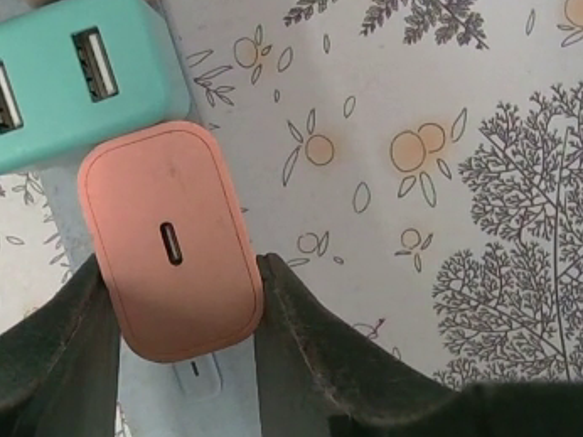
Input: Lateral shift needed to align the end effector with the teal square twin-port plug @ [63, 78] in cm? Use signs: + is right.
Output: -2
Input: the depth at the teal square twin-port plug @ [63, 78] in cm?
Output: 12
